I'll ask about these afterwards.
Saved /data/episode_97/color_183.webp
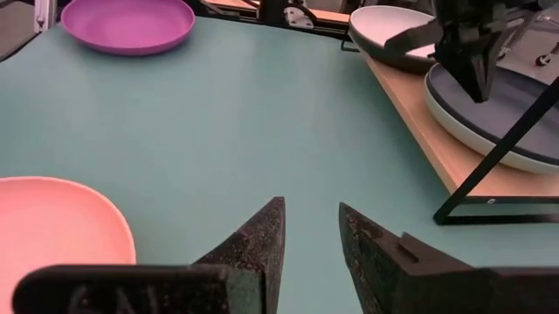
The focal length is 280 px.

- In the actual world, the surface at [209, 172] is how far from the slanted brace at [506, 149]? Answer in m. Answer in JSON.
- {"answer_m": 0.260}
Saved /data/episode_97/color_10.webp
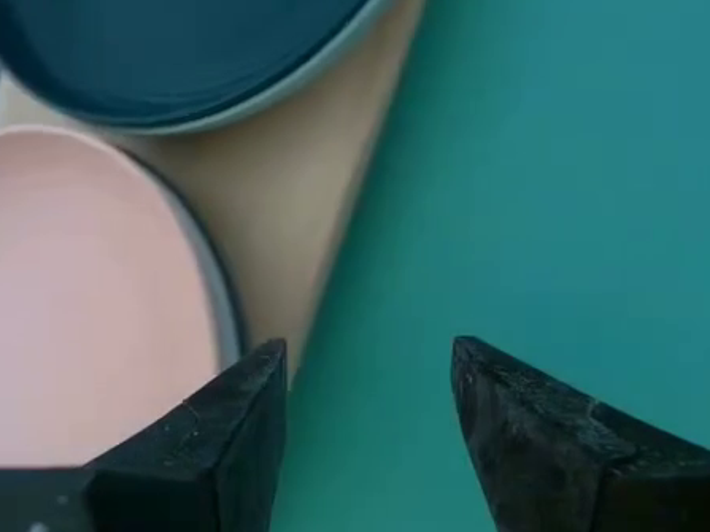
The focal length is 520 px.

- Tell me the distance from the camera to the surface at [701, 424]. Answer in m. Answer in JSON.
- {"answer_m": 0.191}
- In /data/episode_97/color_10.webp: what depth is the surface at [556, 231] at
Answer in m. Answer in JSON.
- {"answer_m": 0.213}
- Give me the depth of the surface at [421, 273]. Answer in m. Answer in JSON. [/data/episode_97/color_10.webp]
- {"answer_m": 0.225}
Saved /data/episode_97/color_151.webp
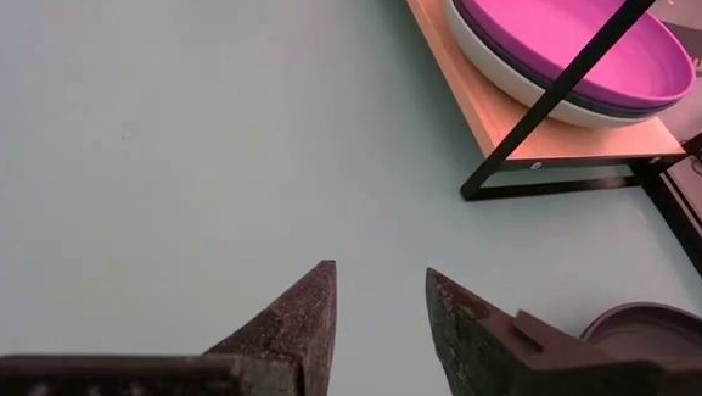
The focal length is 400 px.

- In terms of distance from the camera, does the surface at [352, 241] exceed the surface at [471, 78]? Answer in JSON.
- {"answer": false}
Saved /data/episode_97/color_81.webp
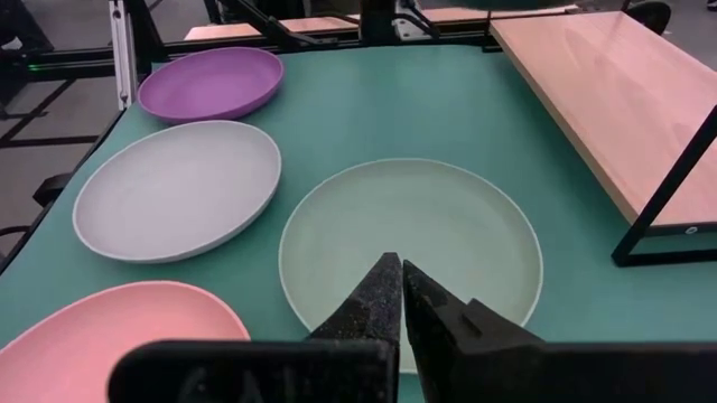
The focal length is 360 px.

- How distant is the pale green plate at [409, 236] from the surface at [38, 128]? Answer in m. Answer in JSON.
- {"answer_m": 2.690}
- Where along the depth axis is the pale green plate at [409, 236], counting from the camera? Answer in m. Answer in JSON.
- {"answer_m": 0.311}
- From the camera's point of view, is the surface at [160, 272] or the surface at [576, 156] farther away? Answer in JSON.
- {"answer": "surface at [576, 156]"}
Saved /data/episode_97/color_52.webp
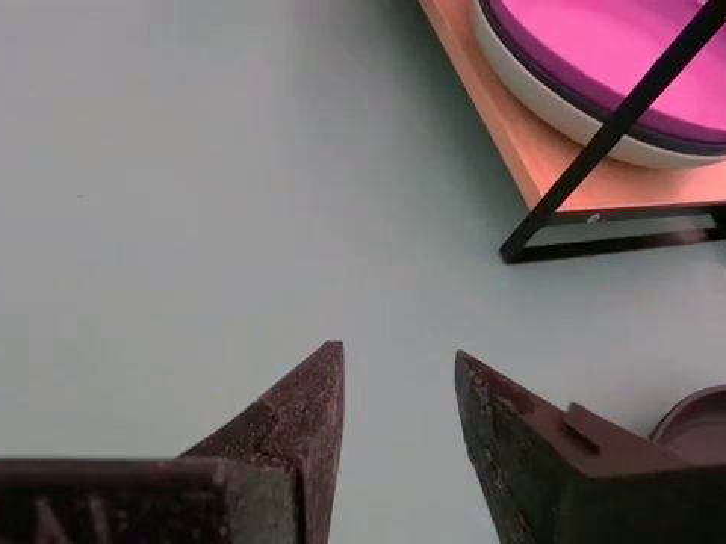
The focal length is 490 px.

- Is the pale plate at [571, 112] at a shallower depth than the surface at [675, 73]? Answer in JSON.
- {"answer": false}
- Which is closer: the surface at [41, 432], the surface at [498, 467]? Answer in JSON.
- {"answer": "surface at [498, 467]"}
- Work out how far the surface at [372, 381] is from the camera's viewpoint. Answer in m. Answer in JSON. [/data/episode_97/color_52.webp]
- {"answer_m": 0.228}
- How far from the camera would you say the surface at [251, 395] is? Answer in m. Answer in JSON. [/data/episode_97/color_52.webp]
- {"answer_m": 0.208}
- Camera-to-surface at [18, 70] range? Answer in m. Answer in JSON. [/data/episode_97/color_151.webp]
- {"answer_m": 0.233}
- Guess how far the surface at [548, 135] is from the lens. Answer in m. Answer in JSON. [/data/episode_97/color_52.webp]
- {"answer_m": 0.284}
